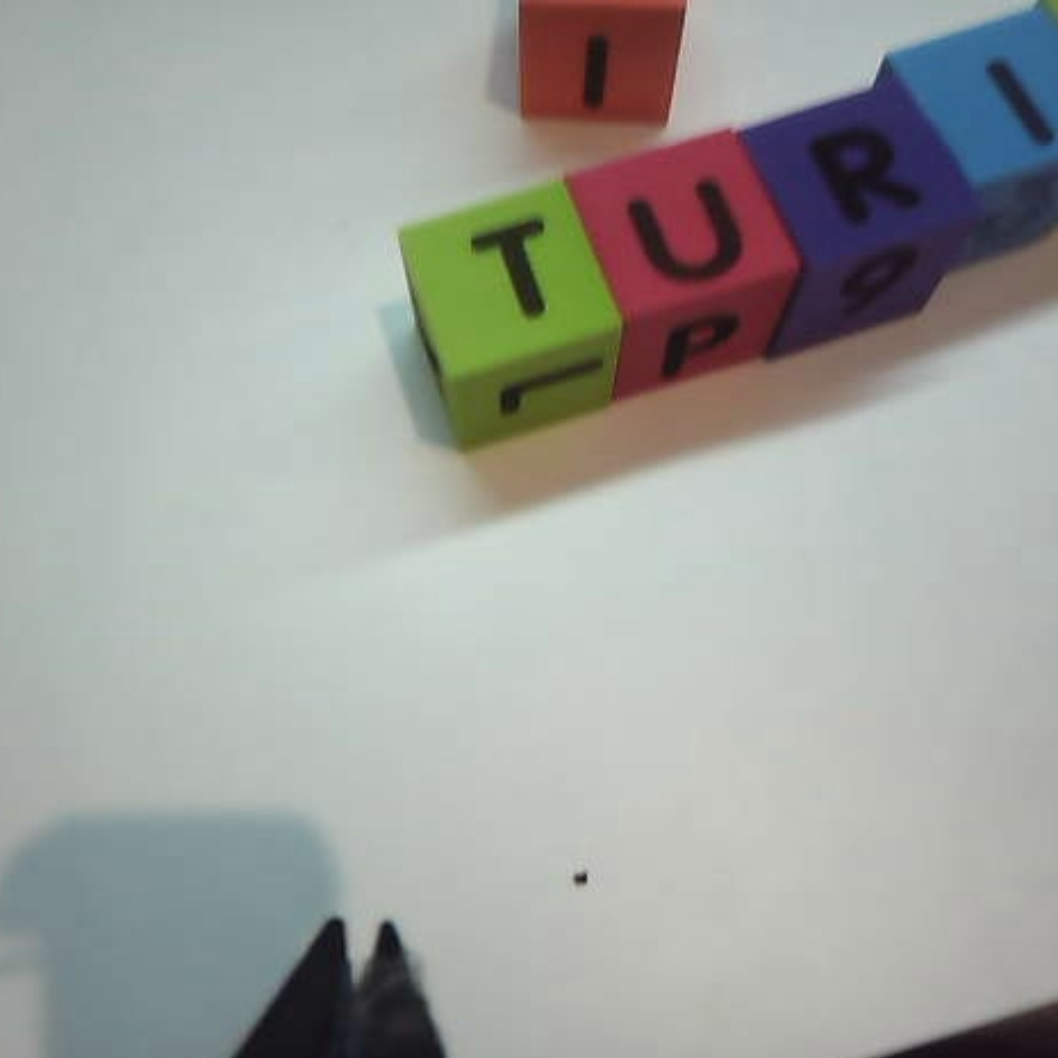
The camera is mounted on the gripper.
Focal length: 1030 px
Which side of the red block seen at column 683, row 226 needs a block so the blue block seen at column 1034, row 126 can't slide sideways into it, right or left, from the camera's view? right
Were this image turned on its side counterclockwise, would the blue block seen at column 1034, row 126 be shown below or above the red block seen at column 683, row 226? above
